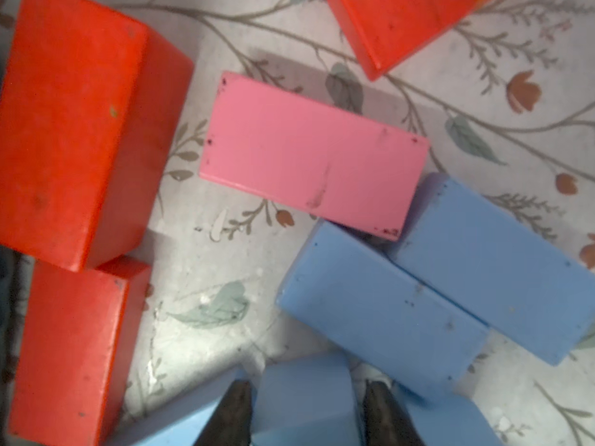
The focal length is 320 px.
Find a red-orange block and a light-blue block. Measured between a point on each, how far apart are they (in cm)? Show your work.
Red-orange block: at (96, 83), depth ≈ 7.5 cm
Light-blue block: at (463, 246), depth ≈ 9.4 cm
Gap across the image ≈ 10.2 cm
Depth gap = 9.4 − 7.5 = 1.9 cm
Straight-line distance = √(gap across the image² + depth gap²) = √(10.2² + 1.9²) = 10.4 cm
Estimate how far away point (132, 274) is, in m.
0.100
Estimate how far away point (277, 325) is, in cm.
11.4
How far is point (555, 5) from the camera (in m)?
0.097
